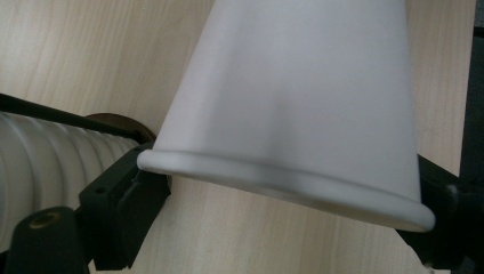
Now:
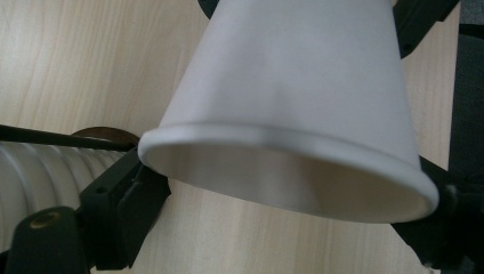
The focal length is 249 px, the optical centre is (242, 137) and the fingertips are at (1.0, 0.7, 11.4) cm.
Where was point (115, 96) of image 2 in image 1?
[123, 83]
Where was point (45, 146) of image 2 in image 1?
[51, 124]
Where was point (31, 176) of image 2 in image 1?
[37, 151]
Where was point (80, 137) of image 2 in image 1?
[87, 119]
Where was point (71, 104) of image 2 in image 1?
[78, 89]
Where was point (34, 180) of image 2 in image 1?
[41, 156]
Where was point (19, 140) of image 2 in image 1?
[26, 114]
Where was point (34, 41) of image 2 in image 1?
[42, 26]
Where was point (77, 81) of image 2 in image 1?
[84, 66]
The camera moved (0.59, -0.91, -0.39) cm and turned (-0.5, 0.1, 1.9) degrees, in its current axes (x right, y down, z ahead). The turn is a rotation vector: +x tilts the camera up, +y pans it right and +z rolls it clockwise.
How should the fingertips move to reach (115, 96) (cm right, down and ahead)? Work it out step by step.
Match in image 1: (123, 83)
Lens distortion: small
Corrected for the turn = (123, 83) rotated by (0.5, -0.1, -1.9) degrees = (120, 85)
Shift in y = 85 − 96 = -11 px
Pixels from centre = 85 − 137 = -52 px
Depth = (focal length × move down − pixels from centre × move ahead) ÷ shift = (249 × (-0.91) − (-52) × (-0.39)) ÷ (-11) = (-226.59 − 20.28) ÷ (-11) = -246.87 ÷ (-11) = 22.4 cm
Right of the camera = (x − centre x) × depth ÷ focal length = (115 − 242) × 22.4 ÷ 249 = -11.4 cm
Down from the camera = (y − centre y) × depth ÷ focal length = (96 − 137) × 22.4 ÷ 249 = -3.7 cm
From the fingertips = (right, down, depth) − fingertips = (-11.4, -3.7, 22.4) − (1.0, 0.7, 11.4) = (-12.4, -4.4, 11.0) cm
Between the fingers? no
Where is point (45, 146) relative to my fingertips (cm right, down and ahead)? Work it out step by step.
Match in image 1: (51, 124)
Lens distortion: small
Corrected for the turn = (51, 124) rotated by (0.5, -0.1, -1.9) degrees = (50, 128)
Shift in y = 128 − 146 = -18 px
Pixels from centre = 128 − 137 = -9 px
Depth = (focal length × move down − pixels from centre × move ahead) ÷ shift = (249 × (-0.91) − (-9) × (-0.39)) ÷ (-18) = (-226.59 − 3.51) ÷ (-18) = -230.1 ÷ (-18) = 12.8 cm
Right of the camera ≈ -10.3 cm
Down from the camera ≈ 0.5 cm
From the fingertips = (right, down, depth) − fingertips = (-10.3, 0.5, 12.8) − (1.0, 0.7, 11.4) = (-11.3, -0.2, 1.4) cm
Between the fingers? no
